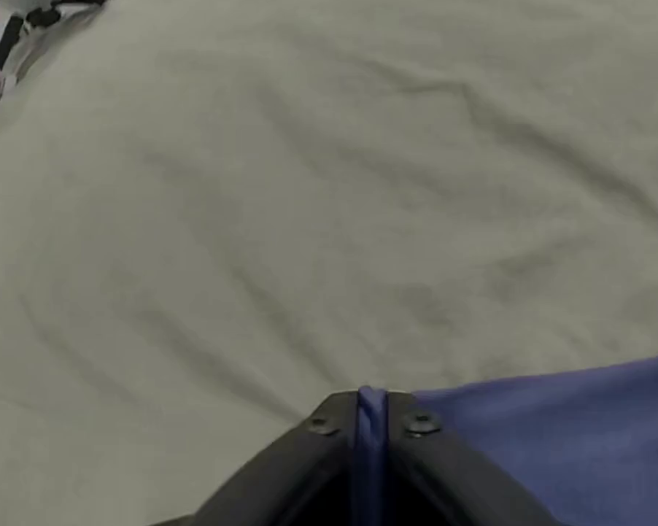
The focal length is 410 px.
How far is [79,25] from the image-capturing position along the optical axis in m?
0.418

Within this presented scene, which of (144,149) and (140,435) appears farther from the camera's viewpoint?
(144,149)

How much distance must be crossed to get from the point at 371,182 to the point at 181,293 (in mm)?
94

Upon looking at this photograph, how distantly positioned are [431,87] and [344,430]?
0.178m

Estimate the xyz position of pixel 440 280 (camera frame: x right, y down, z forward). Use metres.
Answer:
(0.040, 0.007, 0.146)

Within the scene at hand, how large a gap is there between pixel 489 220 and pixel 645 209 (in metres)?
0.071

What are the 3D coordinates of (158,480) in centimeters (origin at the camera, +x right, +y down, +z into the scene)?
(-6.2, 7.9, 13.0)

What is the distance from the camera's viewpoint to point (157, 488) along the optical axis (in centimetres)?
12.9

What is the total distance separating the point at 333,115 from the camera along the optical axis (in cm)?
20.4

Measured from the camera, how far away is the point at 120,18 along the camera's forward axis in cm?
38.1

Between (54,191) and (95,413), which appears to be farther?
(54,191)

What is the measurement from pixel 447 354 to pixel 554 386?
37 mm

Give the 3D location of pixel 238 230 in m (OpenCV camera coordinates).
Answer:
(-0.039, -0.013, 0.178)

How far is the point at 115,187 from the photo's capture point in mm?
215

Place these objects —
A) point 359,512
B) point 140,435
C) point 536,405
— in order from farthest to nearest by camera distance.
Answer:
1. point 140,435
2. point 536,405
3. point 359,512

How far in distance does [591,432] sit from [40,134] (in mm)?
394

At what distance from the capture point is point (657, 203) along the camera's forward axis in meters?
0.138

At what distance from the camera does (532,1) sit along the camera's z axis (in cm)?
23.3

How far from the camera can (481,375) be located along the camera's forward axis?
126 mm

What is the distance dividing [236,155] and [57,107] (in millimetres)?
227

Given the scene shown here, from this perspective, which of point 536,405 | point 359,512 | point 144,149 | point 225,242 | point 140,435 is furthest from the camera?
point 144,149

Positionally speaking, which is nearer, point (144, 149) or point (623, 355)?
point (623, 355)

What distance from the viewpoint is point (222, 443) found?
13.3 centimetres
